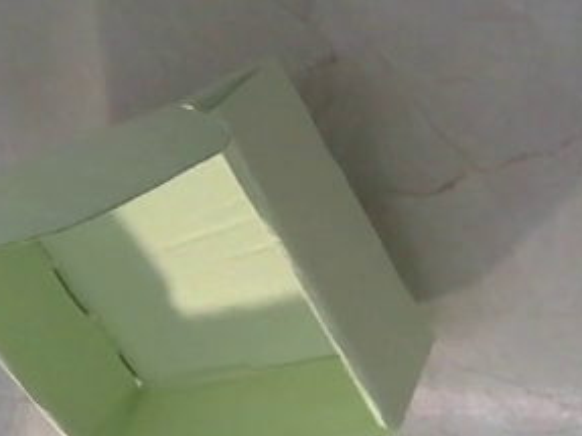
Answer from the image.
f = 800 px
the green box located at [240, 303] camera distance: 0.286 meters
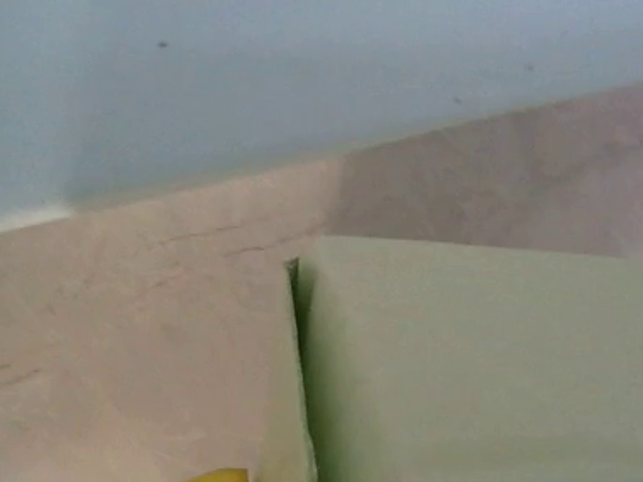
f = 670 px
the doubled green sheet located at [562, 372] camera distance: 0.059 meters
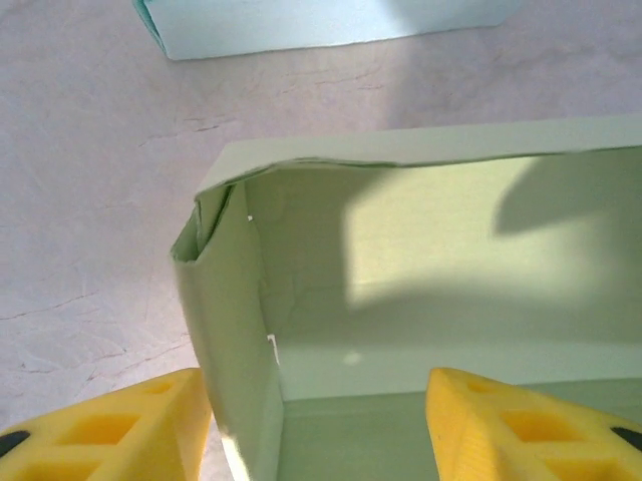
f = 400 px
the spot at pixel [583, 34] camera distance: 0.188 meters
